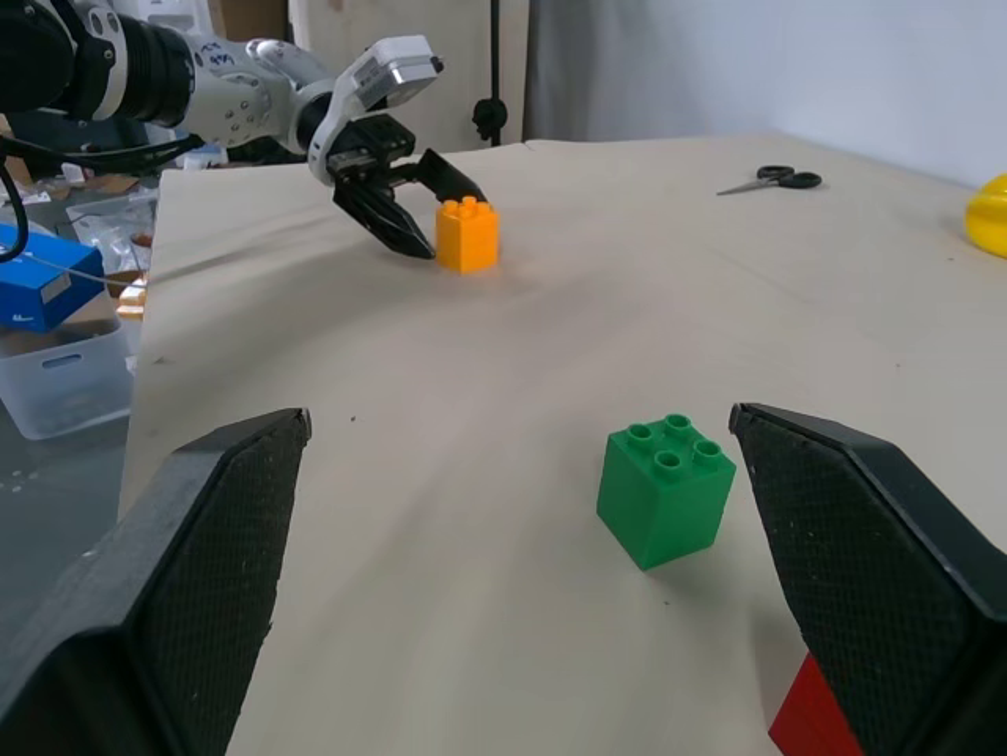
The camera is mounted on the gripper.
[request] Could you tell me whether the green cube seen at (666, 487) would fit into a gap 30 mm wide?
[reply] no
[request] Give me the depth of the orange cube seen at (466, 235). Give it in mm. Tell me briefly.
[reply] From the viewpoint of this photo, the orange cube seen at (466, 235) is 419 mm away.
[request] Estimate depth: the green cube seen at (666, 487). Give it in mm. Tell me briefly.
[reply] The green cube seen at (666, 487) sits 201 mm from the camera.
